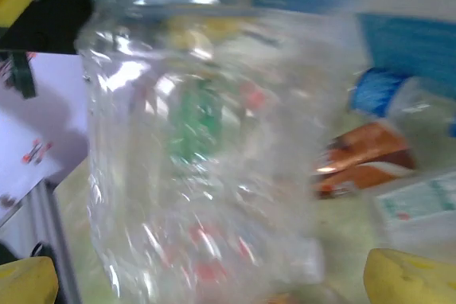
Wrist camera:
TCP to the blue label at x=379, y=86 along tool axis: 24.7 centimetres.
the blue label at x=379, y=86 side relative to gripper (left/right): Right.
